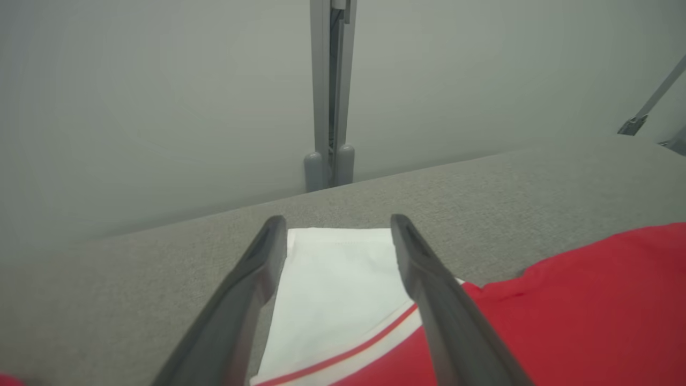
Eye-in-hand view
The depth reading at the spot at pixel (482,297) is 0.193 metres.
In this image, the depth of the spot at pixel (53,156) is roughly 0.390 metres.
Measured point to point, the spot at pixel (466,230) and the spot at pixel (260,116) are 0.386 metres apart.
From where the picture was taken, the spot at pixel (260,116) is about 0.463 metres away.
